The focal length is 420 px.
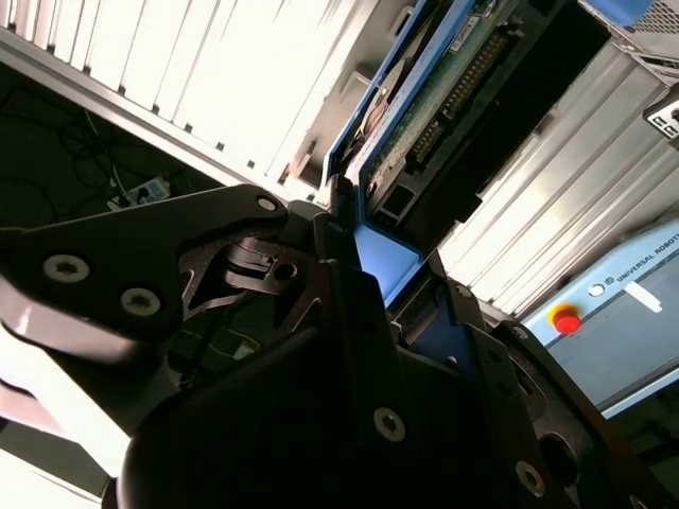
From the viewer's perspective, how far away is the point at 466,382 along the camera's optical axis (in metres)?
0.09

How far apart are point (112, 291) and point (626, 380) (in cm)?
68.9

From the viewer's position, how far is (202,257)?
0.09 m

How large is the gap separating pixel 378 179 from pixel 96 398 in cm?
10.4

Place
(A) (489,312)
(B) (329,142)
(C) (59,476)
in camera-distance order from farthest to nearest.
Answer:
(A) (489,312), (B) (329,142), (C) (59,476)

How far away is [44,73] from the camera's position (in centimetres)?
44.7

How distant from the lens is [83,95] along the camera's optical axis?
1.498 ft

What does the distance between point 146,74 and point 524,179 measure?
42.9cm

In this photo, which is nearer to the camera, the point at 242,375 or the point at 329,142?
the point at 242,375

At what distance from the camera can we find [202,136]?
18.62 inches

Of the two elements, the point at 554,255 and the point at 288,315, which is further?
the point at 554,255

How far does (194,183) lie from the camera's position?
1389mm

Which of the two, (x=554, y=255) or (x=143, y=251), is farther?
(x=554, y=255)

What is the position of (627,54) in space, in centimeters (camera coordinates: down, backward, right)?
(-19.1, -40.1, 27.9)

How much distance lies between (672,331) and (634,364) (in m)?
0.06

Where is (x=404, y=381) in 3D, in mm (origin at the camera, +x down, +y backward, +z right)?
(24, -77, 12)

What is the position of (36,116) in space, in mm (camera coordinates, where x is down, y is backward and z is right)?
(-426, -1295, -941)

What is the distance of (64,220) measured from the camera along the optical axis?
146.7 centimetres

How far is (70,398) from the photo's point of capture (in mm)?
66

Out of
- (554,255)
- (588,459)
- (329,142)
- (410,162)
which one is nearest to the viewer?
(588,459)

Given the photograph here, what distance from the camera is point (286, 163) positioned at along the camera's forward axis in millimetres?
482

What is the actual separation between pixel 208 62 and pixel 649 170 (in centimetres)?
48.9

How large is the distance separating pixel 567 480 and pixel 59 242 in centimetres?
11.4
